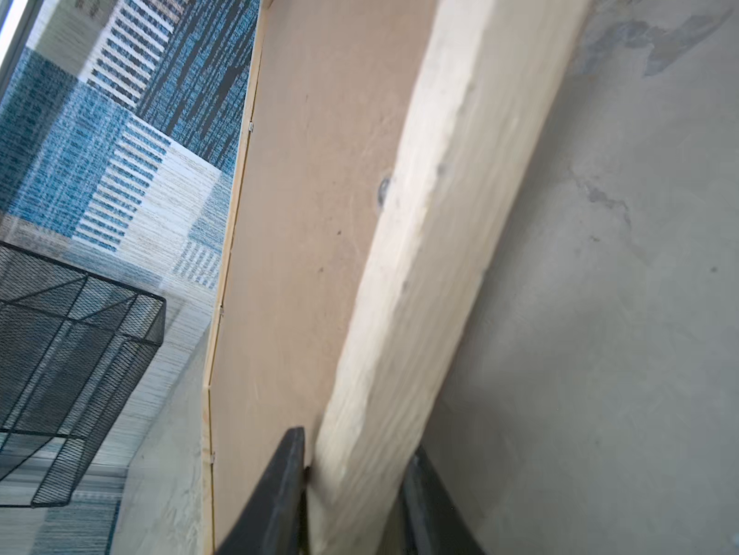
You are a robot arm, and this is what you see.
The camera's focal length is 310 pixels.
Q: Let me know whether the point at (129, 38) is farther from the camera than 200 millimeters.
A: yes
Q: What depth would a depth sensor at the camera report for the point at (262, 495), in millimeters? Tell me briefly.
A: The distance from the camera to the point at (262, 495) is 68 millimeters.
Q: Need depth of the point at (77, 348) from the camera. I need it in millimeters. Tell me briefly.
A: The point at (77, 348) has a depth from the camera of 506 millimeters.
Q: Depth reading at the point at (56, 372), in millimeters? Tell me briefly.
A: Relative to the camera, the point at (56, 372) sits at a depth of 504 millimeters.
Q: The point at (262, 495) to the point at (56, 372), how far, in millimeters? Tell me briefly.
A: Going straight from the point at (262, 495) to the point at (56, 372) covers 686 millimeters.
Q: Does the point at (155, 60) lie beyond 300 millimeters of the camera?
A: yes
